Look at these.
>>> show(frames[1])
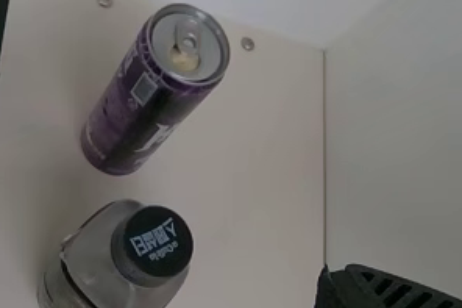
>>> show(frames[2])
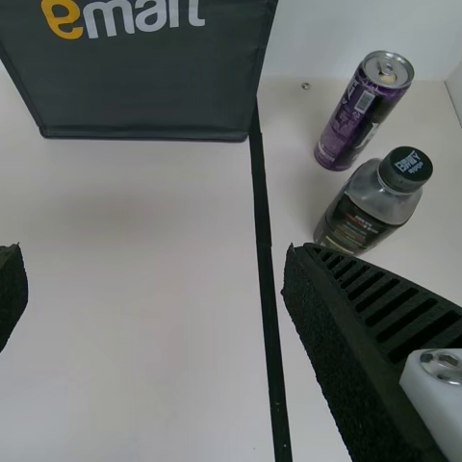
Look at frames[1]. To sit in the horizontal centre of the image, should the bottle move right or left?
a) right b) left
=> a
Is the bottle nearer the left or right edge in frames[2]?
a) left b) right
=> b
